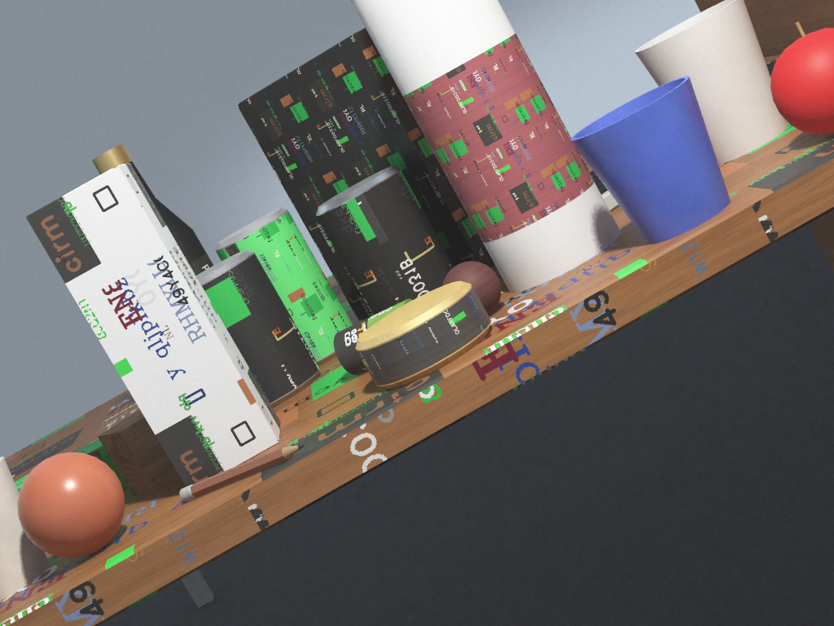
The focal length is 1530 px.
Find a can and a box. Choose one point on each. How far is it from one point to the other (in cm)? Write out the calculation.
Can: pixel (423, 335), depth ≈ 94.2 cm
Box: pixel (157, 324), depth ≈ 98.1 cm
Gap in the image plane ≈ 17.0 cm
Depth gap = 98.1 - 94.2 = 3.9 cm
Distance = √(gap in the image plane² + depth gap²) = √(17.0² + 3.9²) = 17.4 cm
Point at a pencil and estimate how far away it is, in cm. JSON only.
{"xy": [239, 472], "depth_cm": 94.5}
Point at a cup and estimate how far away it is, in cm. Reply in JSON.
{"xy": [720, 77], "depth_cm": 107.7}
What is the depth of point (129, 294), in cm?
97.7
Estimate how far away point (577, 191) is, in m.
1.032
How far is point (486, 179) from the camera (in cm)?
102.6
